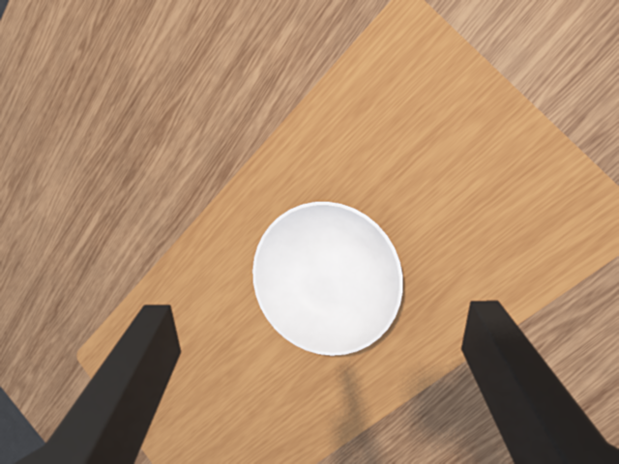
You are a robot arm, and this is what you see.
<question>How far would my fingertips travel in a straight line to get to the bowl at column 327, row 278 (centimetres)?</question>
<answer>The bowl lies roughly 33.5cm from the fingertips.</answer>
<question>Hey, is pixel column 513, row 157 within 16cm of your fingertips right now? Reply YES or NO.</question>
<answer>NO</answer>
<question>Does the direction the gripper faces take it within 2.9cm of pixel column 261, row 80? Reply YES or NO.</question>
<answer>NO</answer>
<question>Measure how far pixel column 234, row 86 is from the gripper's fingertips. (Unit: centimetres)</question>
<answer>The gap from the gripper tips to pixel column 234, row 86 is around 41.2cm.</answer>
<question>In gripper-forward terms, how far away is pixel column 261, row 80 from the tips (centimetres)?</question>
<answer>In the gripper's forward direction, the gap from the tips to pixel column 261, row 80 measures 39.2cm.</answer>
